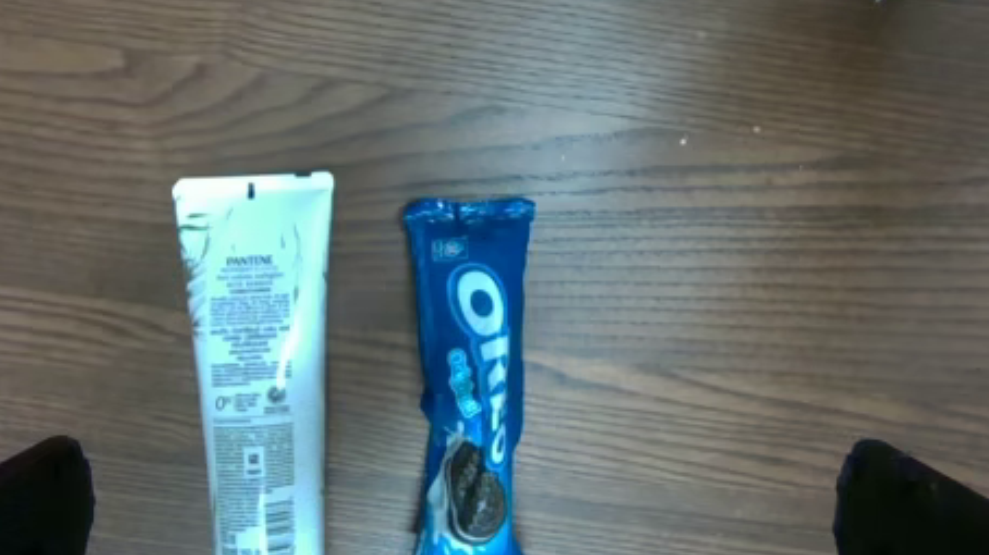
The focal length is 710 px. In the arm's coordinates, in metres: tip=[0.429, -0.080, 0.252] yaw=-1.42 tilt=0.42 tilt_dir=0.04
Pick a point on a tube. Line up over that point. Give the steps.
Tube: pixel (255, 218)
Where the gripper would land: (429, 287)
Gap right in the picture ≈ -0.082 m
Gap up in the picture ≈ 0.031 m
Picture right, in the arm's axes = (cos(yaw), sin(yaw)) = (cos(-1.42), sin(-1.42)) = (0.150, -0.989)
Picture up, in the arm's axes = (-sin(yaw), cos(yaw)) = (0.989, 0.150)
Move = gap right × picture right + gap up × picture up = -0.082 × (0.150, -0.989) + 0.031 × (0.989, 0.150) = (0.018, 0.086) m
New position = tip + move = (0.429, -0.080) + (0.018, 0.086) = (0.447, 0.006) m
Distance to move = √(0.018² + 0.086²) = 0.088 m
Lined up already (within 0.02 m)? 0.088 ≥ 0.02, so no
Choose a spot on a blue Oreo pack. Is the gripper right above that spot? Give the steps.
Blue Oreo pack: pixel (467, 238)
Where the gripper would land: (429, 287)
Gap right in the picture ≈ 0.018 m
Gap up in the picture ≈ 0.023 m
Picture right, in the arm's axes = (cos(yaw), sin(yaw)) = (cos(-1.42), sin(-1.42)) = (0.150, -0.989)
Picture up, in the arm's axes = (-sin(yaw), cos(yaw)) = (0.989, 0.150)
Move = gap right × picture right + gap up × picture up = 0.018 × (0.150, -0.989) + 0.023 × (0.989, 0.150) = (0.025, -0.014) m
New position = tip + move = (0.429, -0.080) + (0.025, -0.014) = (0.454, -0.094) m
Distance to move = √(0.025² + (-0.014)²) = 0.029 m
Lined up (within 0.02 m)? 0.029 ≥ 0.02, so no
